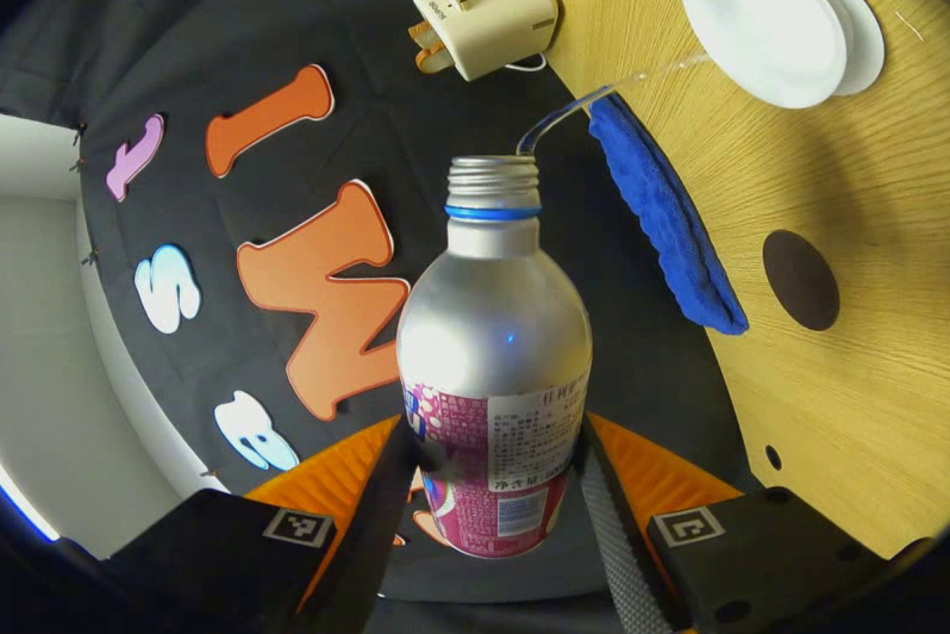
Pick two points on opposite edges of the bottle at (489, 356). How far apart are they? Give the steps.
Actual size ≈ 5.6 cm
Edge pixels: (399, 359), (591, 354)
Size in the image = sqrt((591 - 399)^2 + (359 - 354)^2) = 192 px
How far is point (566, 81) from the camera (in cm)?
58.1
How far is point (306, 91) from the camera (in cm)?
55.3
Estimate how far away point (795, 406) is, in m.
0.302
